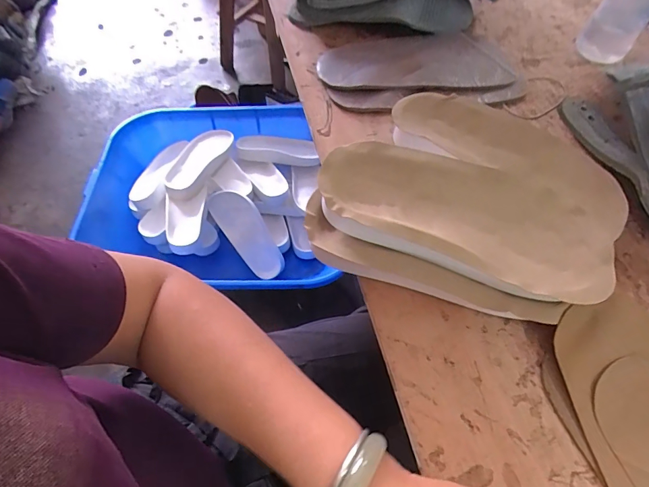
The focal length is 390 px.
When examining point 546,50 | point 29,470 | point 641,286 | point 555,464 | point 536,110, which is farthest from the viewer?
point 546,50

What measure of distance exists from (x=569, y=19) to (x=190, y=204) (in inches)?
31.01

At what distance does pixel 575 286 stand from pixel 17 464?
362 mm

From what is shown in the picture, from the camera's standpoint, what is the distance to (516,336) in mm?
338

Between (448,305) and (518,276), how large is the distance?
2.59 inches

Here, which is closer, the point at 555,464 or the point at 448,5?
the point at 555,464

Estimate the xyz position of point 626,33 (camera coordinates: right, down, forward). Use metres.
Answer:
(0.402, -0.280, 0.514)

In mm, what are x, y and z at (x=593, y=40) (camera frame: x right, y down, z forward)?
(366, -276, 527)

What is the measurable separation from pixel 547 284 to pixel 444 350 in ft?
0.321

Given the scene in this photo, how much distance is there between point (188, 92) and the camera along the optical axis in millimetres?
1564

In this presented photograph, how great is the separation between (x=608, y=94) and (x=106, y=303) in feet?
1.970

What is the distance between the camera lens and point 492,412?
0.307 metres

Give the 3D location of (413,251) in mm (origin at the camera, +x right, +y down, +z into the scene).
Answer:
(74, 7, 322)

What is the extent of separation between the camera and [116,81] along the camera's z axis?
1.574 m

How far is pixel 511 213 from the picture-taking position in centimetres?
34.1

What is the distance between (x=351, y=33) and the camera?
544 mm

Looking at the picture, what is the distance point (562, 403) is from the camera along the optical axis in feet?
1.012

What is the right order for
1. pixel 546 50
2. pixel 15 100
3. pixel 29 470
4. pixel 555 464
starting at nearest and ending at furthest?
pixel 29 470 < pixel 555 464 < pixel 546 50 < pixel 15 100

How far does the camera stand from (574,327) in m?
0.318

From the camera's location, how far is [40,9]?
5.980ft

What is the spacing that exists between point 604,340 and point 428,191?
0.187m

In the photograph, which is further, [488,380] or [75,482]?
[488,380]

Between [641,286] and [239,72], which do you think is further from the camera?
[239,72]
